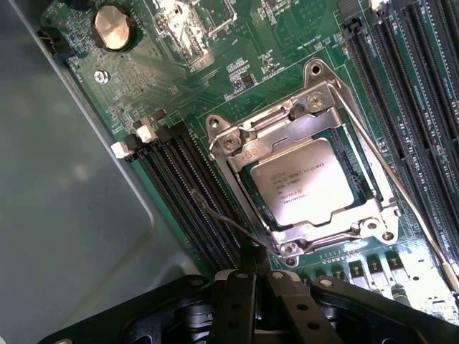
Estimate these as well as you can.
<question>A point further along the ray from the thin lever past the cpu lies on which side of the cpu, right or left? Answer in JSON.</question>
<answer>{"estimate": "right"}</answer>
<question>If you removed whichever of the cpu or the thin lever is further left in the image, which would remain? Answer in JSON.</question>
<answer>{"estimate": "the cpu"}</answer>
